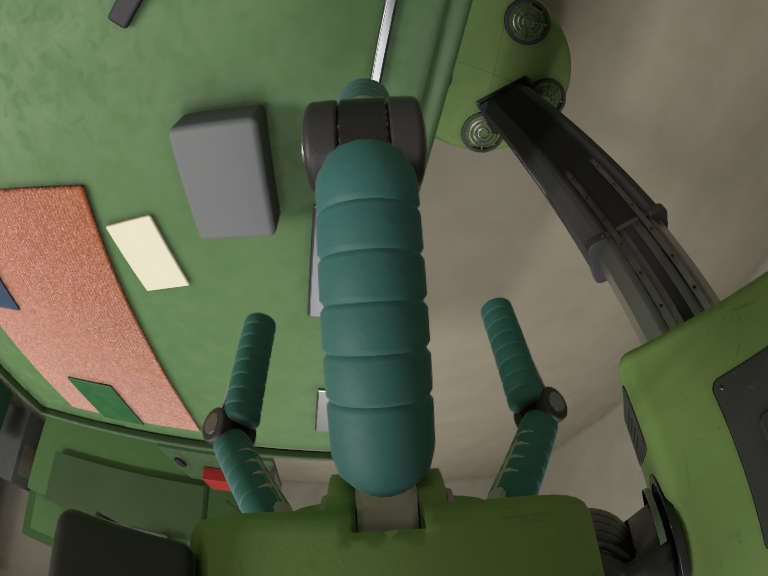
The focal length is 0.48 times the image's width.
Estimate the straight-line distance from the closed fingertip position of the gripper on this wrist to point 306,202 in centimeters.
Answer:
33.8

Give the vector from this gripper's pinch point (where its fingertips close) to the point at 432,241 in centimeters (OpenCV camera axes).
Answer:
(22.0, -19.8, 149.8)

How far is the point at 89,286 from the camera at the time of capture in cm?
50.1

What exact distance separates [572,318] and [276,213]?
2.214m

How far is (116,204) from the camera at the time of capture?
408mm

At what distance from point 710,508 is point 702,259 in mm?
2589

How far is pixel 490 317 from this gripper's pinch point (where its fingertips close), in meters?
0.052

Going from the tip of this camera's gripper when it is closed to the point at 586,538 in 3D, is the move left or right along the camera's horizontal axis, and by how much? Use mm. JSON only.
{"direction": "right", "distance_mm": 34}

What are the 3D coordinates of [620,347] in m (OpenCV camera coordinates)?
(1.905, 0.479, 2.527)

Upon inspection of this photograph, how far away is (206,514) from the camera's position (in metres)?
2.403

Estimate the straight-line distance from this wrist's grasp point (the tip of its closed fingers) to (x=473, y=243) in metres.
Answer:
1.587

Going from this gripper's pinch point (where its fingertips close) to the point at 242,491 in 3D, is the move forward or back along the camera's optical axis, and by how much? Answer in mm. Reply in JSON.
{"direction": "back", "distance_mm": 44}

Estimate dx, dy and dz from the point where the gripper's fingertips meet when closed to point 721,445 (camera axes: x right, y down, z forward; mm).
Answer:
(225, 113, 22)

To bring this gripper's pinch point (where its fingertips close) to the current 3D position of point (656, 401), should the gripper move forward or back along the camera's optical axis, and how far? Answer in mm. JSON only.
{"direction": "forward", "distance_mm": 69}

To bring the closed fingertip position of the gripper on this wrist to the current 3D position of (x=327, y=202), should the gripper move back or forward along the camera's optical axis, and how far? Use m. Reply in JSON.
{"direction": "back", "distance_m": 0.089}

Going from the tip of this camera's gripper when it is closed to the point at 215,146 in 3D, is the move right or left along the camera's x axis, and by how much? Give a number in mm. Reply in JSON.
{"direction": "left", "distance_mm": 165}

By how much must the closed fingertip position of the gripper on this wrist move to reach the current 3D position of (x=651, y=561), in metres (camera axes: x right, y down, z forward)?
(0.174, 0.185, 0.012)

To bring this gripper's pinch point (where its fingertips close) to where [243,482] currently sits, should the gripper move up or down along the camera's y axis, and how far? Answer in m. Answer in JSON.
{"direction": "down", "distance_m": 0.066}

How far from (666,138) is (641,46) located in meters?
0.478

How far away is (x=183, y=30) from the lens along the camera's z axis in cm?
26.9
